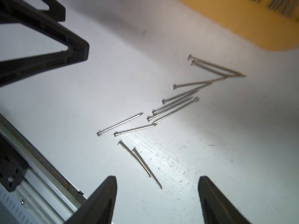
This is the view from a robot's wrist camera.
Forward gap along the approach axis between gripper tips and the nails located at (170, 107)? Reply in plain English.
The along-axis distance from the fingertips to the nails located at (170, 107) works out to 0.109 m.

State the lateral offset of the nails located at (170, 107) with respect to the gripper tips. Reply in plain English.
The sideways correction needed to align the end effector with the nails located at (170, 107) is 0.020 m to the right.

